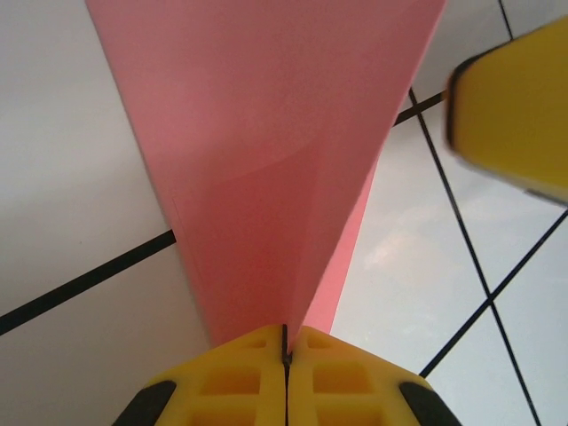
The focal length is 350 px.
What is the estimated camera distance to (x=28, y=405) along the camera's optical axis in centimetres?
8.3

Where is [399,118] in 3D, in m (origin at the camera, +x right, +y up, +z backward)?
(0.050, 0.042, -0.150)

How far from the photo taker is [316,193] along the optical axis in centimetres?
12.6

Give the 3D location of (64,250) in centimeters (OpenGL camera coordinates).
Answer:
(-5.6, -0.9, -8.9)

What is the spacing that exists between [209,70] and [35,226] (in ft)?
0.219

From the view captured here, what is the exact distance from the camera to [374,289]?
0.450 feet

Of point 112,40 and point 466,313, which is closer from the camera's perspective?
point 112,40

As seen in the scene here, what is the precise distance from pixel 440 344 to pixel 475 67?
13.6 cm

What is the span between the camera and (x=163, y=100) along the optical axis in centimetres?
10.4

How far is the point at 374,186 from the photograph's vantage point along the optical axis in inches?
5.54

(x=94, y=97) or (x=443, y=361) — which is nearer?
(x=94, y=97)

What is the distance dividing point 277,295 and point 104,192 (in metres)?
0.060

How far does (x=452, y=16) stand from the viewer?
0.174 metres

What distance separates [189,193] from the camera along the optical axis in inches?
4.18

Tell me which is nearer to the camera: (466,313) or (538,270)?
(466,313)

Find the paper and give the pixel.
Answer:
[267,133]

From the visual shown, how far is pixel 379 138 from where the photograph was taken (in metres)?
0.137
